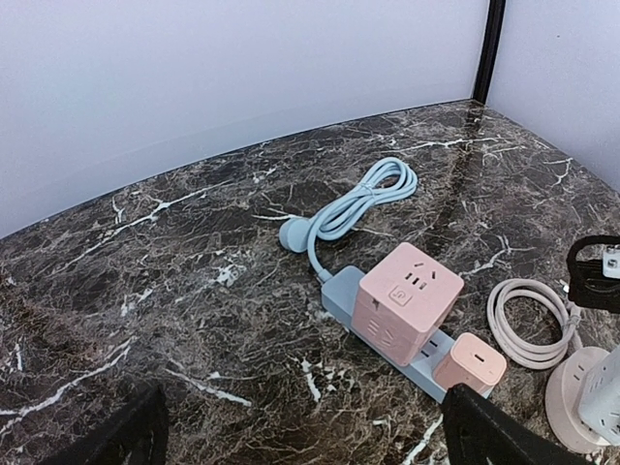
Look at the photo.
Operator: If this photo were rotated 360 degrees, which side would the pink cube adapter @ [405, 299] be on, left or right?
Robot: Right.
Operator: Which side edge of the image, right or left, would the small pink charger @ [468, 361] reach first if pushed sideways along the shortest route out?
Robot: Right.
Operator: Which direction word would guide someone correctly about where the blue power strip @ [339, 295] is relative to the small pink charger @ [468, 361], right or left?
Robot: Left.
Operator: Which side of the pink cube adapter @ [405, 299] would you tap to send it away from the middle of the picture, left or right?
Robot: Left.
